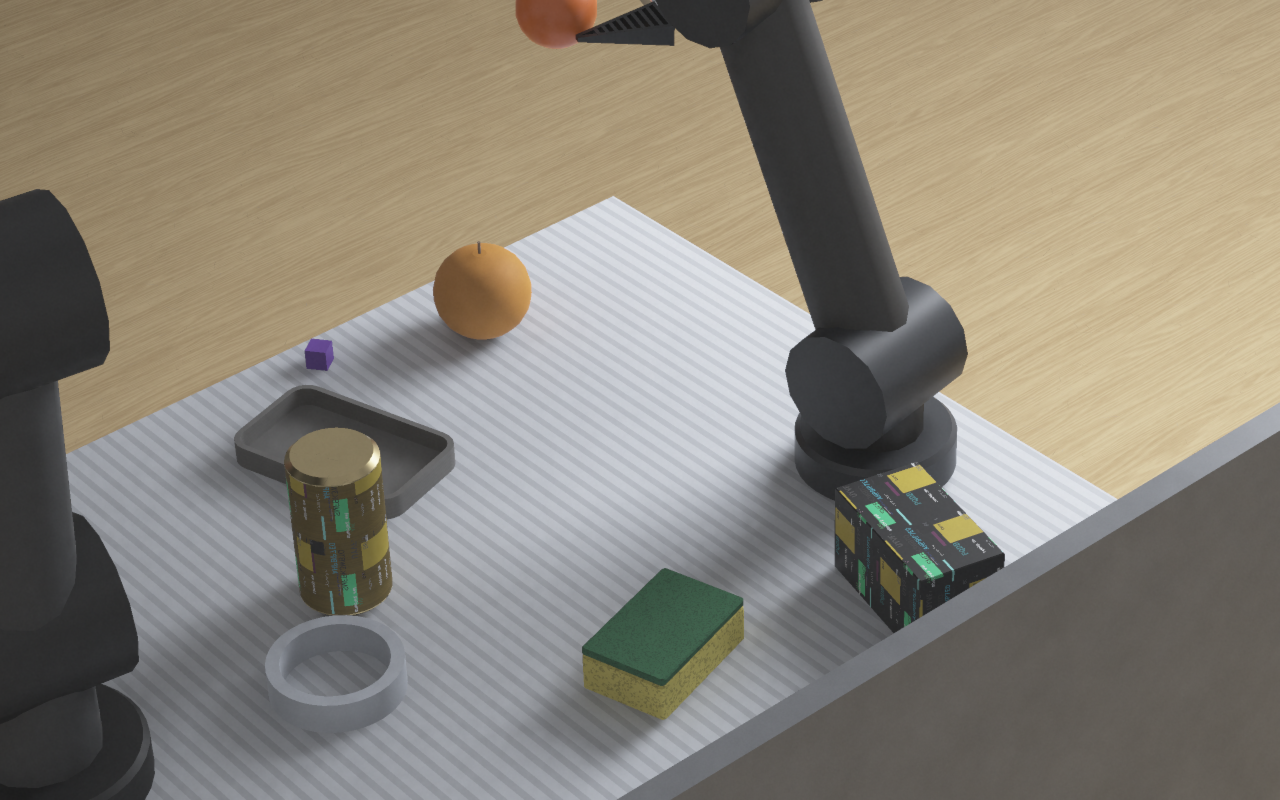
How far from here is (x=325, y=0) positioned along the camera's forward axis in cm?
449.7

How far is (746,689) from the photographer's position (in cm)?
215.8

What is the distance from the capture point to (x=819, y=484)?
2323 mm

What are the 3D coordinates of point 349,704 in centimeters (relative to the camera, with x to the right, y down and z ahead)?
(-19.4, 20.3, 212.2)

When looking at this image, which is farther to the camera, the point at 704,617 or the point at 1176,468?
the point at 704,617

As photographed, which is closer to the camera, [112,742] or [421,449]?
[112,742]

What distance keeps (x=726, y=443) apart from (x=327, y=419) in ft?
1.003

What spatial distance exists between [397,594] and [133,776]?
0.271 m

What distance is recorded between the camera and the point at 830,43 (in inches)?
171.27

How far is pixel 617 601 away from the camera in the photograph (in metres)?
2.239

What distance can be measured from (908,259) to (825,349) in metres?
1.657

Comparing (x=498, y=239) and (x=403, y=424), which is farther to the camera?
(x=498, y=239)

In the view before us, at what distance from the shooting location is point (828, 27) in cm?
438.7

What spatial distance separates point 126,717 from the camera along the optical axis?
6.892 feet

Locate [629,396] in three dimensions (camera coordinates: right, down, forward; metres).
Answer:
(-0.008, -0.003, 2.441)

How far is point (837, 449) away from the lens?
2318 mm

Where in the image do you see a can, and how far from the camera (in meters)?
[338, 521], 2.181 meters

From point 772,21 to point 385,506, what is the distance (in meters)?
0.456
